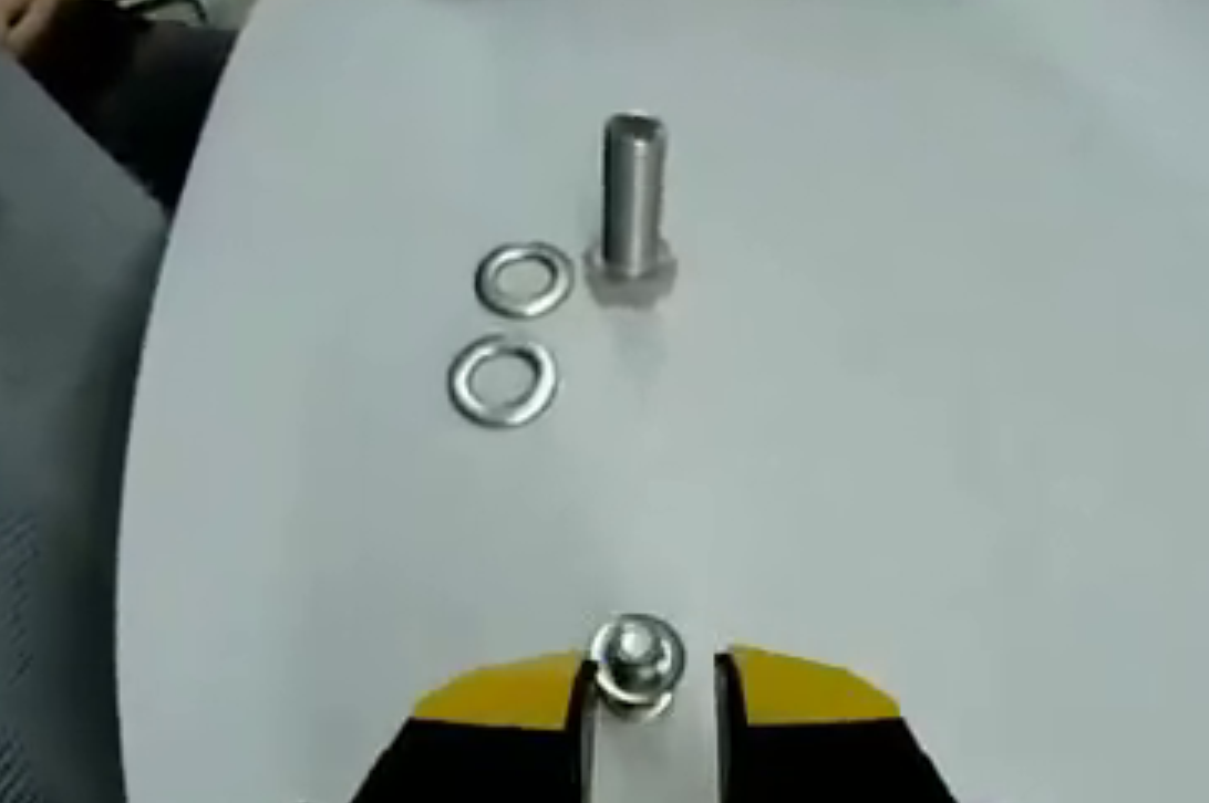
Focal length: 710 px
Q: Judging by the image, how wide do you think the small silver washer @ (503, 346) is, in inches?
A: Approx. 1.4 inches
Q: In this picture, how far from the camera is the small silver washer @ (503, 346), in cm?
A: Approx. 23.5 centimetres
